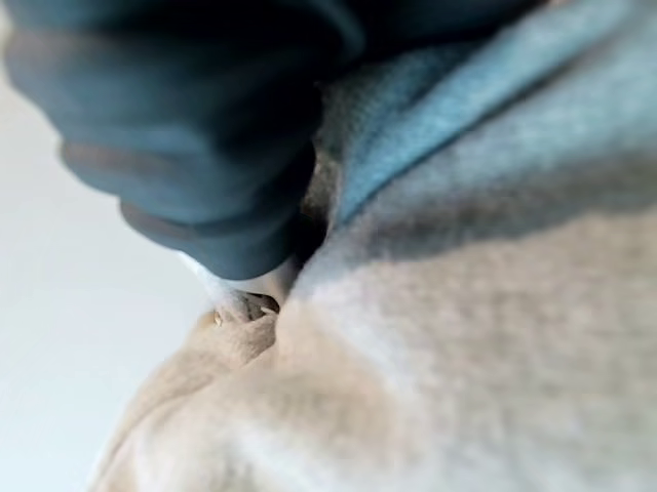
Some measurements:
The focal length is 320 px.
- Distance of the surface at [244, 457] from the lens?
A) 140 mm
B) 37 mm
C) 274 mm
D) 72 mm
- D
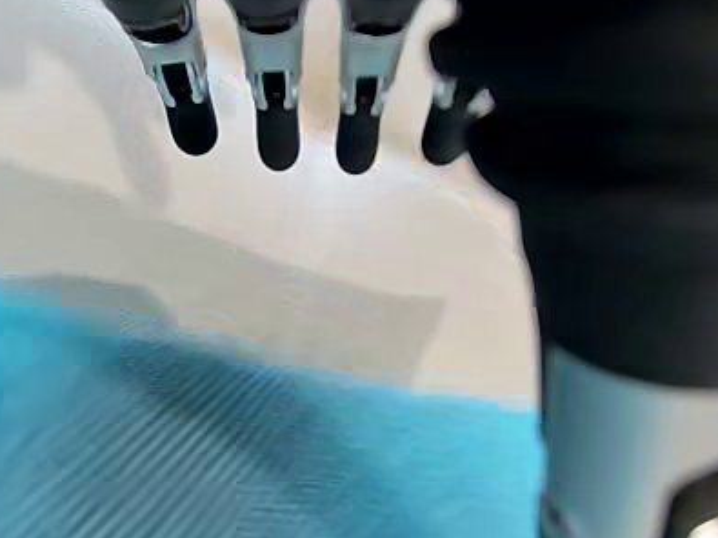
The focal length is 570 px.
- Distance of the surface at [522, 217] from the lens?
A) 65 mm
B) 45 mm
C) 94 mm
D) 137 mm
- A
